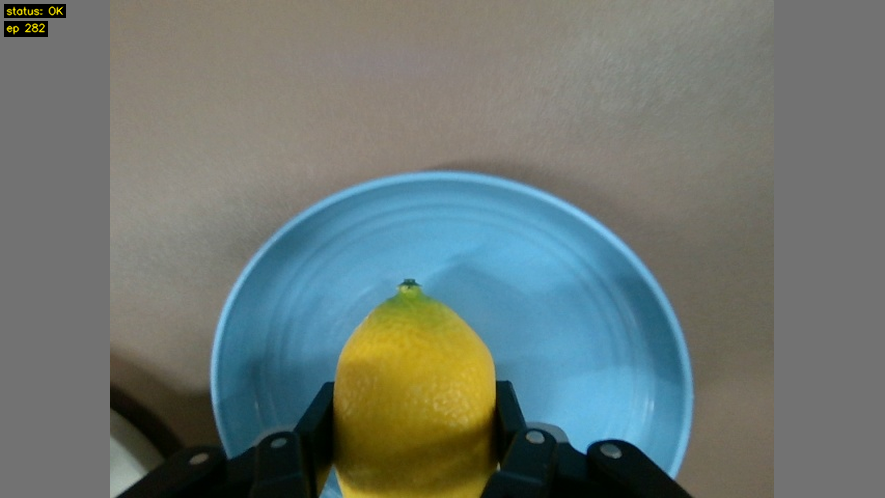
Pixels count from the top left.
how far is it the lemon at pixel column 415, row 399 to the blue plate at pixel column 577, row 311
It's about 7.9cm.
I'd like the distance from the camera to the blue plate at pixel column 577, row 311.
I'd say 16.3cm.
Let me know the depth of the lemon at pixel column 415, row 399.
Roughly 12.0cm from the viewpoint.
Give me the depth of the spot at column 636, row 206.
I'd estimate 16.3cm.
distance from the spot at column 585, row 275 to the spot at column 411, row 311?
It's about 6.9cm.
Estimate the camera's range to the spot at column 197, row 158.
That's 17.3cm.
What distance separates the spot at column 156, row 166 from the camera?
About 17.5cm from the camera.
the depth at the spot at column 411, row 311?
13.9cm, roughly.
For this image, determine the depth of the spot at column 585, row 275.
Its depth is about 15.5cm.
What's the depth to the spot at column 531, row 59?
Estimated at 15.3cm.
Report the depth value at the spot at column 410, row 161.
It's about 16.6cm away.
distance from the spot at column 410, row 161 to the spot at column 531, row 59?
~6.1cm
